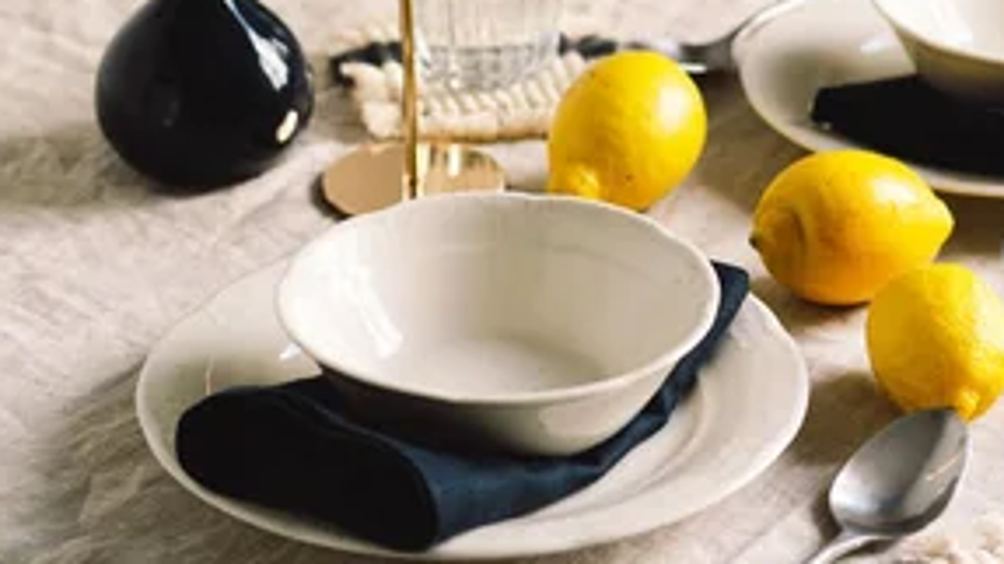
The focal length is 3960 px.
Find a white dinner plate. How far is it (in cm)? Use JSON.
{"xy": [599, 513], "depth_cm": 135.5}
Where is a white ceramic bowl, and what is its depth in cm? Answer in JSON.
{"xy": [498, 317], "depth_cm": 146.5}
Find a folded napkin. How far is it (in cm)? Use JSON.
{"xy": [390, 467], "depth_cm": 133.4}
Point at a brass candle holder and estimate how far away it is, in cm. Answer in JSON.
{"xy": [411, 152], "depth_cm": 160.6}
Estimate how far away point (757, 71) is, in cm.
170.6
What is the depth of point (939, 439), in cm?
140.9
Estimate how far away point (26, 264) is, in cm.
157.8
